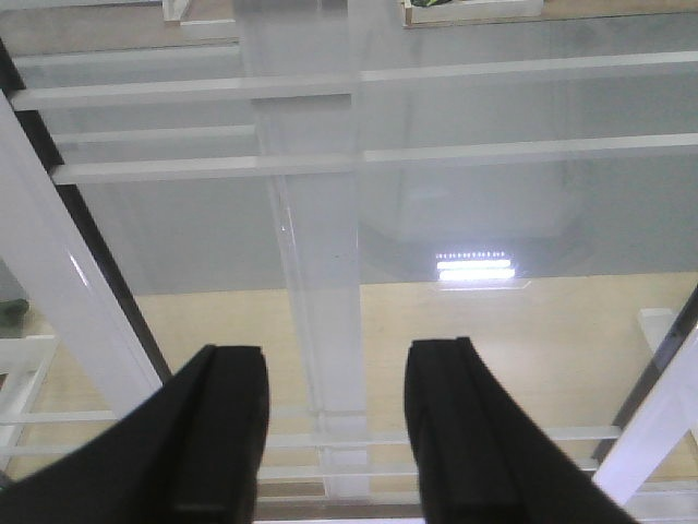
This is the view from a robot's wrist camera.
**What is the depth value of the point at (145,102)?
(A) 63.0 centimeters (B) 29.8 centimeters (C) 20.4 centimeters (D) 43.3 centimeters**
(D) 43.3 centimeters

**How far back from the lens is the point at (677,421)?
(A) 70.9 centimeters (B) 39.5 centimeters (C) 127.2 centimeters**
(A) 70.9 centimeters

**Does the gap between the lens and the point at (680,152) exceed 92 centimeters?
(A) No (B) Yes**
(A) No

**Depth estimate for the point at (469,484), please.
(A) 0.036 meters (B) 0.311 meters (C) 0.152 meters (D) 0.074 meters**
(D) 0.074 meters

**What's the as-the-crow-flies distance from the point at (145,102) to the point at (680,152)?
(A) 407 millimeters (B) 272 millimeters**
(A) 407 millimeters

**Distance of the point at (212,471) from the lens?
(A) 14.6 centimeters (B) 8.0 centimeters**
(B) 8.0 centimeters

